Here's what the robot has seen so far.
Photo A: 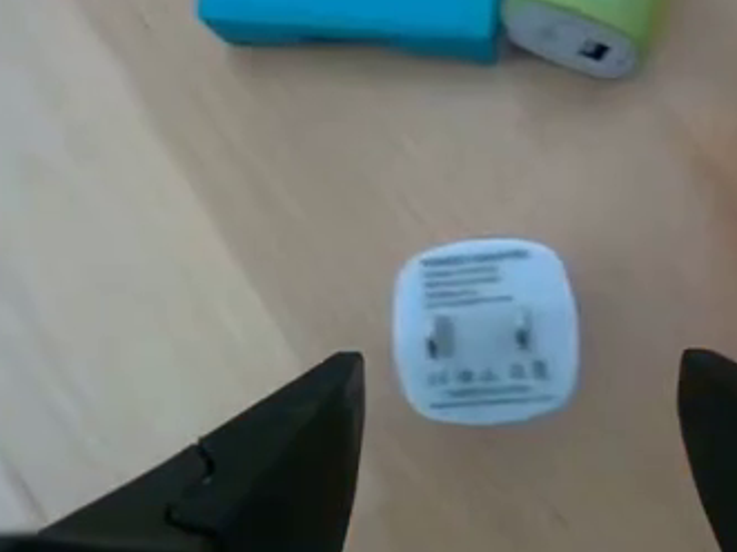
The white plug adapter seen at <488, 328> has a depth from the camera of 11.7 cm.
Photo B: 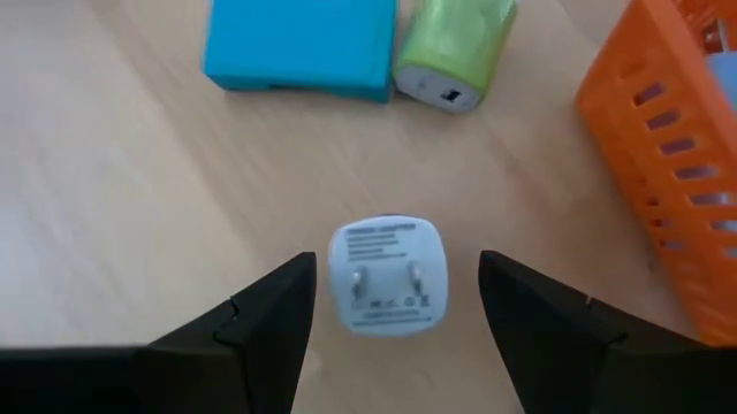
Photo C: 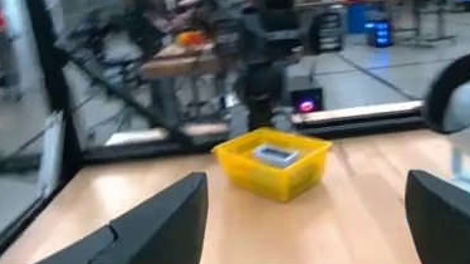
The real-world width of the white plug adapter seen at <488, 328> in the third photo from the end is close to 3.0 cm.
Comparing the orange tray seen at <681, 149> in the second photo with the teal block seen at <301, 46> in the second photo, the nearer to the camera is the orange tray.
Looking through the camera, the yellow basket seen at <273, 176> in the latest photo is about 56.7 cm away.
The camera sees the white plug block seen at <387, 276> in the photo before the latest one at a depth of 9.5 cm.
